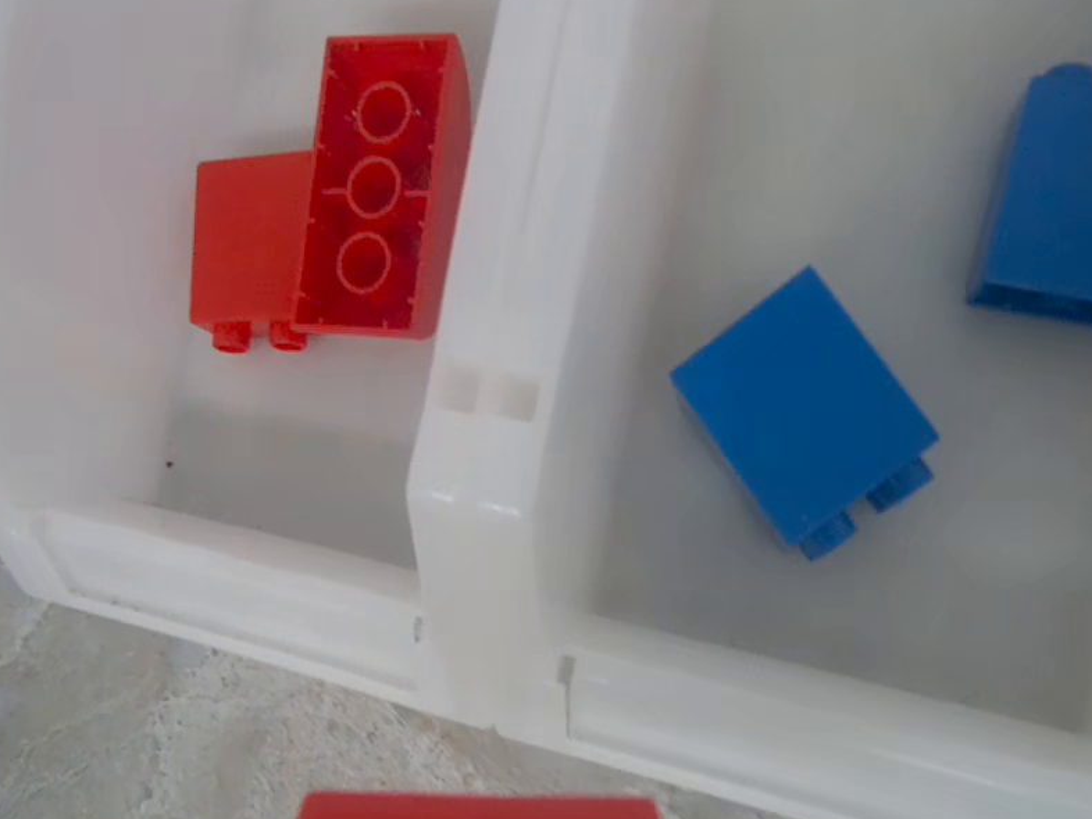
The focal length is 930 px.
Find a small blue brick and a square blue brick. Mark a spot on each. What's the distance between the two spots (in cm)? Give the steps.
Small blue brick: at (1085, 236), depth: about 17.4 cm
Square blue brick: at (816, 426), depth: about 17.0 cm
Difference in the image plane: about 6.2 cm
Depth difference = 17.4 - 17.0 = 0.4 cm
Total distance = sqrt(difference in the image plane^2 + depth difference^2) = sqrt(6.2^2 + 0.4^2) = 6.2 cm
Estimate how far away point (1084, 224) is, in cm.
17.4
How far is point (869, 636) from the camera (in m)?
0.196
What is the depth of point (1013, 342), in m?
0.191
